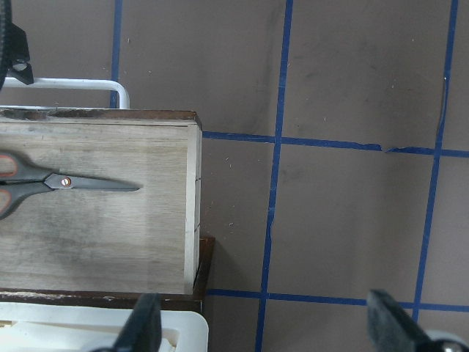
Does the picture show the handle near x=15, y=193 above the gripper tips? Yep.
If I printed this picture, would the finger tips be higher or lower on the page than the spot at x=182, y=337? Higher.
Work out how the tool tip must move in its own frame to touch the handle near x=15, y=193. Left 21.9 cm / up 2.6 cm / forward 15.8 cm.
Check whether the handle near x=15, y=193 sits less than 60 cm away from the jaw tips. Yep.
